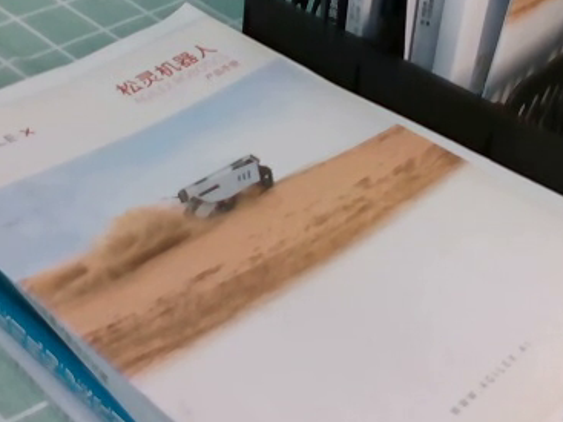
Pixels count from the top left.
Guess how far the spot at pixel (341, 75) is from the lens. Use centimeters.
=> 49.6 centimeters
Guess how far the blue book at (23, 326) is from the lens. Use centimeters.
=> 37.4 centimeters
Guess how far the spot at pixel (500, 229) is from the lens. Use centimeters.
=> 41.2 centimeters
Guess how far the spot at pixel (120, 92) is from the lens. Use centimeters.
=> 48.6 centimeters
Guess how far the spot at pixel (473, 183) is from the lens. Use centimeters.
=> 43.5 centimeters
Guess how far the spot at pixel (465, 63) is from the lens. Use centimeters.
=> 47.0 centimeters
